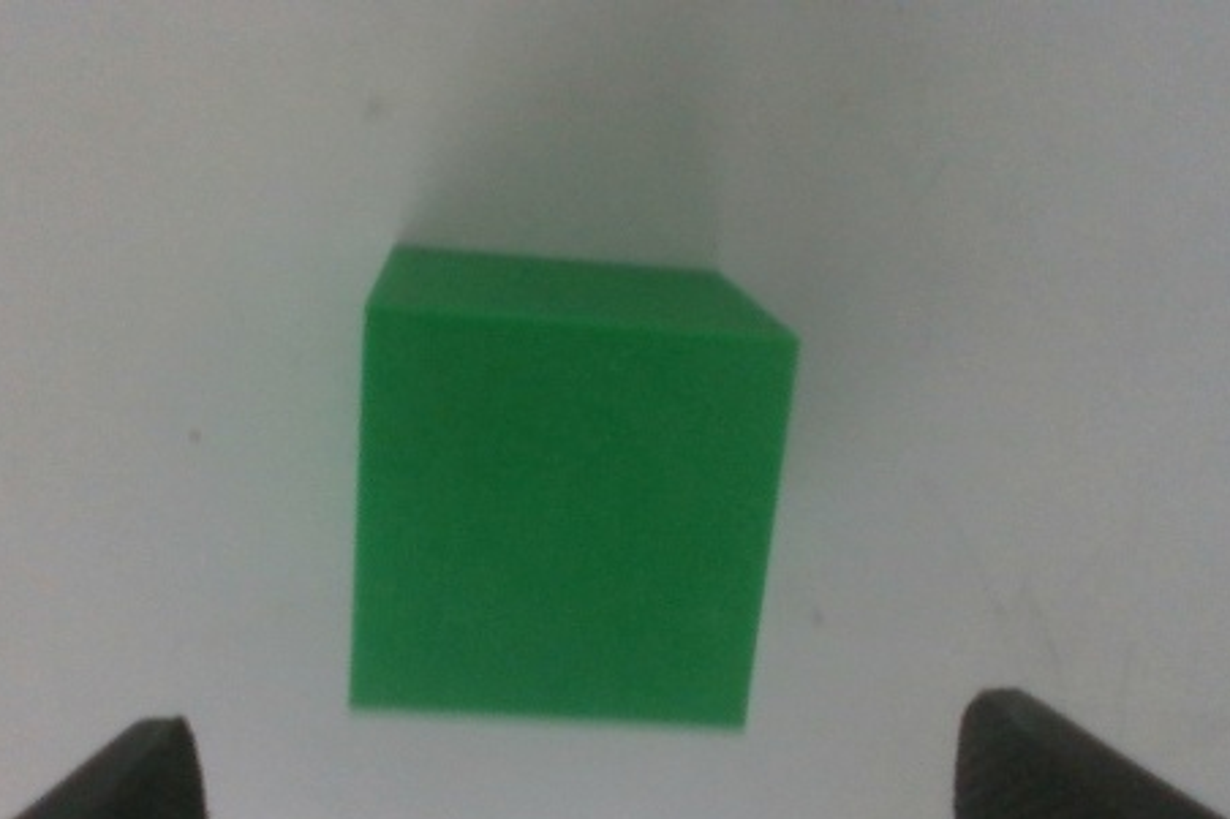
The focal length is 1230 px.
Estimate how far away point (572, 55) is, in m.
0.172
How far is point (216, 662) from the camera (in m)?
0.197
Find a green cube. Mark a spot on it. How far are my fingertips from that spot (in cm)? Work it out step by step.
Where the fingertips would meet: at (601, 791), depth ≈ 11.9 cm
Green cube: at (578, 382), depth ≈ 13.8 cm
Ahead = object depth − fingertip depth = 13.8 − 11.9 = 1.9 cm
Right of the fingertips ≈ -0.2 cm
Down from the fingertips ≈ -4.1 cm
Straight-line distance = √(ahead² + right² + down²) = √(1.9² + (-0.2)² + (-4.1)²) = 4.5 cm
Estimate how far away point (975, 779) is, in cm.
11.2
